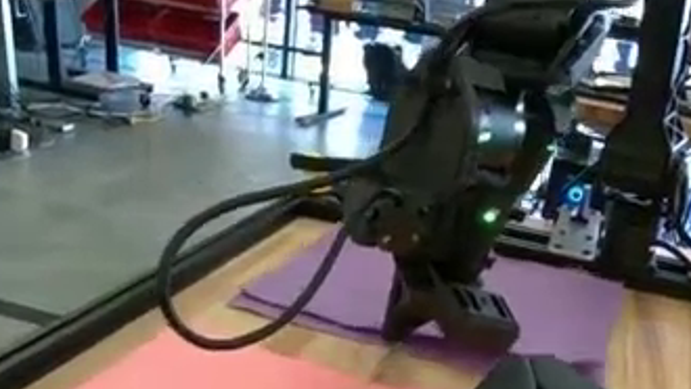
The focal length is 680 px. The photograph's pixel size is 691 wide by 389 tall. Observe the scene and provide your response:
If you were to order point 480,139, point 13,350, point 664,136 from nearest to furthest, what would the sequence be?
point 480,139, point 13,350, point 664,136

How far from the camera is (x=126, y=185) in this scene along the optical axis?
348.5 centimetres

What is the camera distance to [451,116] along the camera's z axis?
15.07 inches

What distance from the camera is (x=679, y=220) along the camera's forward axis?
0.656 metres

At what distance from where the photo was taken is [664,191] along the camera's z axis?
0.628 metres

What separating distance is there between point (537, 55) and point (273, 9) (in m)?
4.821

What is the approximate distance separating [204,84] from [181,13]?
496mm

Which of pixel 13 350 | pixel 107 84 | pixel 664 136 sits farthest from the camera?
pixel 107 84

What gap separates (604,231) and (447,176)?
374 millimetres

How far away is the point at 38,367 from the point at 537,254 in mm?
473

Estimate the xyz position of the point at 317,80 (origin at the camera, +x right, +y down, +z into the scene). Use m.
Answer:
(-0.177, -0.814, 5.156)

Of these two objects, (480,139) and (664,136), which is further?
(664,136)

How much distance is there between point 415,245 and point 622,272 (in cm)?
33.8

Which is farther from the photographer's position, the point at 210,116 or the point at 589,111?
the point at 210,116

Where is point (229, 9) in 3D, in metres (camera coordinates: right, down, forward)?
(-0.751, -1.241, 4.995)

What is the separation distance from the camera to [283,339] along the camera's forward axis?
1.752ft

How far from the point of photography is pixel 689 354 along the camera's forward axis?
0.543m

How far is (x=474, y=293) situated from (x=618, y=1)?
0.206 m

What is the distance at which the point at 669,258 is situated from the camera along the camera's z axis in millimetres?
693

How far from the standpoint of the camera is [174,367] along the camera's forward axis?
486 mm

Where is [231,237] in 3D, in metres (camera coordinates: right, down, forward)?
(-0.108, 0.043, 0.694)

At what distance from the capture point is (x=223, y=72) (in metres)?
5.045

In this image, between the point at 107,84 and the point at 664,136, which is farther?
the point at 107,84
